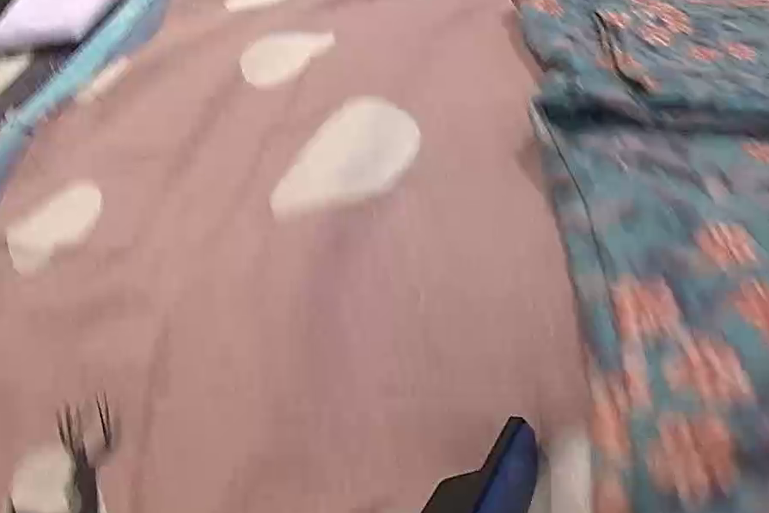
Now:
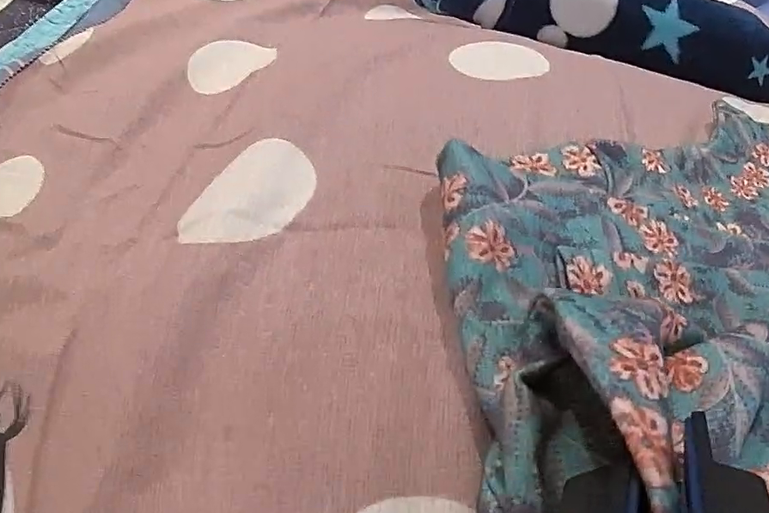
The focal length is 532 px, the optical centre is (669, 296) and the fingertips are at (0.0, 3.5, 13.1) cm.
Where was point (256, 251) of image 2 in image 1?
[371, 205]
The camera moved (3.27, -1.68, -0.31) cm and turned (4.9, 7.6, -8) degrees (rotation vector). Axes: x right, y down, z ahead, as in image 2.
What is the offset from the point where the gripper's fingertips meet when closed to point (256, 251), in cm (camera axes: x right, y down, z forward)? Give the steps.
Same point in image 1: (371, 205)
Lens distortion: too large to triangulate
Estimated depth ≈ 15.0 cm
Right of the camera ≈ -15.1 cm
Down from the camera ≈ -1.7 cm
Offset = (right, down, depth) − fingertips = (-15.1, -1.7, 15.0) − (0.0, 3.5, 13.1) = (-15.1, -5.2, 1.9) cm
If I closed now, would that point be between the fingertips? no
